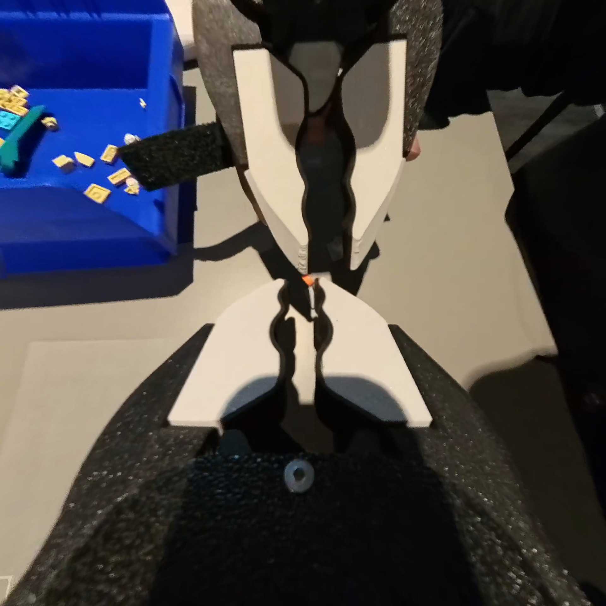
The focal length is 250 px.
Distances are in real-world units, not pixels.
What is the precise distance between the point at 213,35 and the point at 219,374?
123 mm

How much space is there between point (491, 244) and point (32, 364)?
36.6cm

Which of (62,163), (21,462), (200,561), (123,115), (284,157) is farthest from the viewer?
(123,115)

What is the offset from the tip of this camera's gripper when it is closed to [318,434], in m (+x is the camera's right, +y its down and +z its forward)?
(0.011, 0.101, 0.032)

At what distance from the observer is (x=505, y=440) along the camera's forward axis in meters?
0.18

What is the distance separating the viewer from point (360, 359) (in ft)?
0.26

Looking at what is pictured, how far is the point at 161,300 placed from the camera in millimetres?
193

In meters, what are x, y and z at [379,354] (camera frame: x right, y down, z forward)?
(0.025, 0.017, 0.082)

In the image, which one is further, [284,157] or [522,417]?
[522,417]

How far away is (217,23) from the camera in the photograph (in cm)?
9.4

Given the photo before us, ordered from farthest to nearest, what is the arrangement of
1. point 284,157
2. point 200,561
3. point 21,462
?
1. point 21,462
2. point 284,157
3. point 200,561

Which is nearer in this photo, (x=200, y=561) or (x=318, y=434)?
(x=200, y=561)

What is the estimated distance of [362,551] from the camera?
4.0 centimetres

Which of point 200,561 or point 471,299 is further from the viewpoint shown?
point 471,299

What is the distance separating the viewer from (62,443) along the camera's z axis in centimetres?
16.1

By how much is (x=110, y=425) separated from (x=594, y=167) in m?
0.30

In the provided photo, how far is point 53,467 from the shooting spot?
0.16m

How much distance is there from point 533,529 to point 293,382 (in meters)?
0.15

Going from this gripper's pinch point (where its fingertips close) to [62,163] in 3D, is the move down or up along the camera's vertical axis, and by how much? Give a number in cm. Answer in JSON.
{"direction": "up", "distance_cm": 10.4}

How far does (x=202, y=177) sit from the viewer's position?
0.23 meters

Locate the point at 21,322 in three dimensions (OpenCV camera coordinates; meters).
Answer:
(-0.201, 0.014, 0.182)

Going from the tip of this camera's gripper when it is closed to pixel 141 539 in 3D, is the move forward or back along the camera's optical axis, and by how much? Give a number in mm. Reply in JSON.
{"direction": "back", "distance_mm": 102}

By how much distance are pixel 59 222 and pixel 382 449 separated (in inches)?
6.81

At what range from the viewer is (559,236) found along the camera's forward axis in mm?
197

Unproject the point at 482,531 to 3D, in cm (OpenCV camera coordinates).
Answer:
(3.0, 3.8, 4.2)

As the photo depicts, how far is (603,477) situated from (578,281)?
0.442 feet

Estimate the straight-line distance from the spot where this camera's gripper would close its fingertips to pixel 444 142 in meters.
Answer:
0.23
